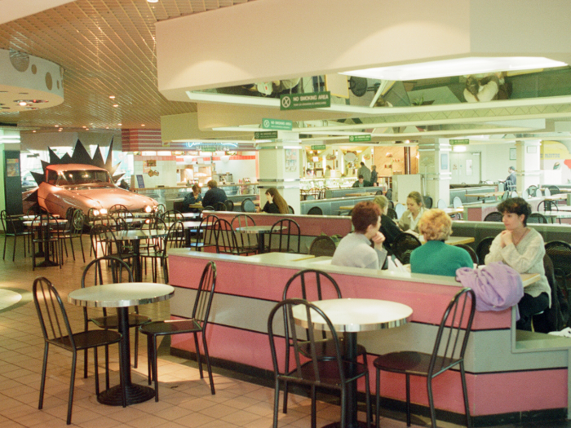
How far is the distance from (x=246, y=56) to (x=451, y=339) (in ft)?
10.6

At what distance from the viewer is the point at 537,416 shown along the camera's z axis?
3.49 metres

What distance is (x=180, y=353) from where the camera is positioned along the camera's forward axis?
195 inches

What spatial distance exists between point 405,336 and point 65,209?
1218 cm

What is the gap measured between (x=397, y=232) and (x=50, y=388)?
396 cm

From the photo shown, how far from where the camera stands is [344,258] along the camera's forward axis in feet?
13.4

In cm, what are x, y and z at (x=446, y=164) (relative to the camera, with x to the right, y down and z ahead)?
(492, -152, 1711)

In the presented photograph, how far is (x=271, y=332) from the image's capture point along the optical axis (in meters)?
3.14

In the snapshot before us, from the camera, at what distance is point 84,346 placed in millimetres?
3625

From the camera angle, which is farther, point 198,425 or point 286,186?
point 286,186

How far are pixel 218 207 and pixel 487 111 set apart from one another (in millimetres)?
5723

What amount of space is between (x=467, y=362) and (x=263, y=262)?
1.66m

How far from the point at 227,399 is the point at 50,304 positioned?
4.16 meters

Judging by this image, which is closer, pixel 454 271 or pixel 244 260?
pixel 454 271

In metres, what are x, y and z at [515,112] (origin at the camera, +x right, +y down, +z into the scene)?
(4.16, -1.84, 10.11)

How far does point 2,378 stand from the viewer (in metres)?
4.46

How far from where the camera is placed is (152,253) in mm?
7895

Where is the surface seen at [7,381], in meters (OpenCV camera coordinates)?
(-2.18, 1.31, 4.41)

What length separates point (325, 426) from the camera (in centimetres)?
339

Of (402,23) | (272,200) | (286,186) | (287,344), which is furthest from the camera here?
(286,186)

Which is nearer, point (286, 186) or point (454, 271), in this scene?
point (454, 271)

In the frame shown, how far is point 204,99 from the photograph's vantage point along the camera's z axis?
21.7 ft

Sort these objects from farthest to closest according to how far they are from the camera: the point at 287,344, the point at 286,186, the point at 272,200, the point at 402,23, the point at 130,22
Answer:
the point at 286,186 > the point at 272,200 > the point at 130,22 > the point at 402,23 > the point at 287,344
